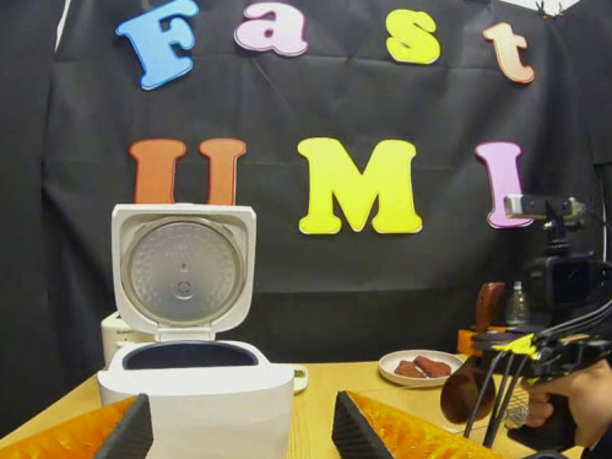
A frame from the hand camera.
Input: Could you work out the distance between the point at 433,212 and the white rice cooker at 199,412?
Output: 93.5 cm
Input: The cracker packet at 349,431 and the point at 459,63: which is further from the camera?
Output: I don't see any cracker packet in this image.
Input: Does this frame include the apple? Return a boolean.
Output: false
